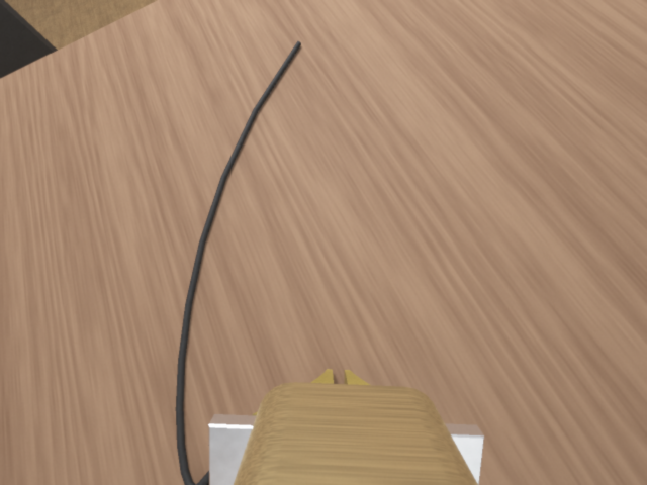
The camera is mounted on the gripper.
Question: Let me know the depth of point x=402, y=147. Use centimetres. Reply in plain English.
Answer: 19.5 cm or so.

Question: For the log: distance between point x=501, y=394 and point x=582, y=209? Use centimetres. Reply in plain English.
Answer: That's roughly 11.0 cm.

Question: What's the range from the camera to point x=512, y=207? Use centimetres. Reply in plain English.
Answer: Point x=512, y=207 sits about 17.1 cm away.

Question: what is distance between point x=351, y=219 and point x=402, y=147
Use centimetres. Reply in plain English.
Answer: Somewhere around 6.0 cm.

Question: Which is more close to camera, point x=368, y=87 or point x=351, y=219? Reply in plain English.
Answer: Should be point x=351, y=219.

